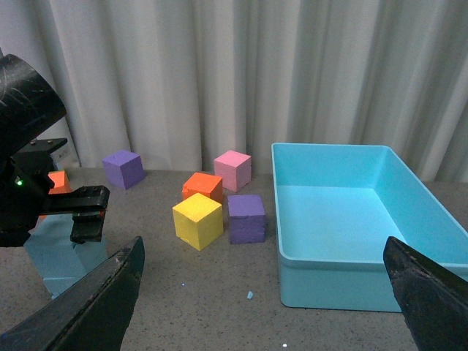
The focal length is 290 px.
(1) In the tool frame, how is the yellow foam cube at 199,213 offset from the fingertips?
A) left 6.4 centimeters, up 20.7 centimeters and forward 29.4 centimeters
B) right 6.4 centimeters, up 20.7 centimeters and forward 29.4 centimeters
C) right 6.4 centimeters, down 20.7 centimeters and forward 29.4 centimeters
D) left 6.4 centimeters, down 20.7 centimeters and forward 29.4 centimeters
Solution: D)
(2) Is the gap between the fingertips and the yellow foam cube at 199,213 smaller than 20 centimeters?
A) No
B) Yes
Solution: A)
